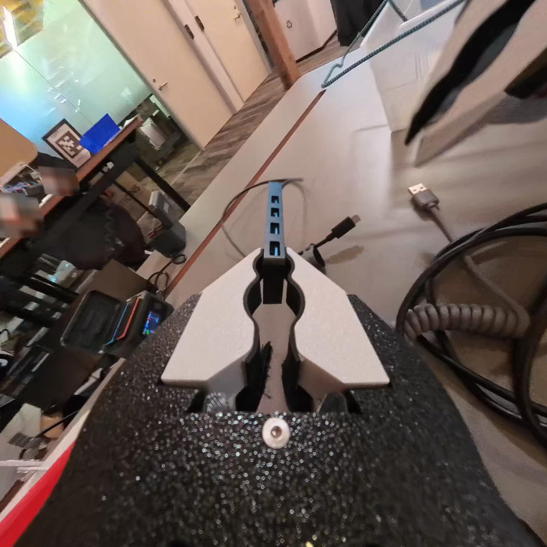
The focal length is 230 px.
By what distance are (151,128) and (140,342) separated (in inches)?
175.80

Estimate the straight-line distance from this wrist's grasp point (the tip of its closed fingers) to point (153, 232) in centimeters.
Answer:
32.9

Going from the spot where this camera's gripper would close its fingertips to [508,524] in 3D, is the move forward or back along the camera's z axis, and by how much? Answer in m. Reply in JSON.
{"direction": "back", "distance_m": 0.111}

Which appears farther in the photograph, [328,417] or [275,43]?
[275,43]

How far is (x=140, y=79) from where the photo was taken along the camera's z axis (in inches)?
121.17

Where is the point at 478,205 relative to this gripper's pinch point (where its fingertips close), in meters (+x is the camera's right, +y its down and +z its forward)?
(0.166, -0.040, 0.035)

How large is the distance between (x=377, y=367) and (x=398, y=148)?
298mm

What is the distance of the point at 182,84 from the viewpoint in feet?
11.078

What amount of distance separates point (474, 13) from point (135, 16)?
4477 mm

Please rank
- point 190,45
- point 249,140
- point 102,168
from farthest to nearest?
point 190,45 → point 102,168 → point 249,140

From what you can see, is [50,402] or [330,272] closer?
[330,272]

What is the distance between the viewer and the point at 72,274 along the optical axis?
2994 mm

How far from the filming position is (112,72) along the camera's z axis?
9.504ft

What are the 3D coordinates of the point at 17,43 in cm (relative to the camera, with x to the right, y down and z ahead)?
(-264.9, -238.6, 237.7)

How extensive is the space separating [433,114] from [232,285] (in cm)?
19.4

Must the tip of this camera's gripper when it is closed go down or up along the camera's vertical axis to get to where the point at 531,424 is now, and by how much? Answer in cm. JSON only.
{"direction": "down", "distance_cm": 8.5}

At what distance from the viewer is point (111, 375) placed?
1.042 ft

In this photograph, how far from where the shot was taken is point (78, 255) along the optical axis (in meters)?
1.525

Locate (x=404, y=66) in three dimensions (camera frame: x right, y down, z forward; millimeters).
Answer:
(133, -209, 232)

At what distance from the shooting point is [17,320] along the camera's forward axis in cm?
282.9

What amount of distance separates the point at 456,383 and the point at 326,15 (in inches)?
194.39

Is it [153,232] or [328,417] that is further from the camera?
[153,232]

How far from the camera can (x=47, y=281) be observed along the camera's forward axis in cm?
189.4

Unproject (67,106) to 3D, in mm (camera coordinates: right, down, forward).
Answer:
(-2406, -1959, 2686)

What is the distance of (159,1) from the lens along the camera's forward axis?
9.826 feet

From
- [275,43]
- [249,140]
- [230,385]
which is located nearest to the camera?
[230,385]

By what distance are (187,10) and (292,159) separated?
458.5 centimetres
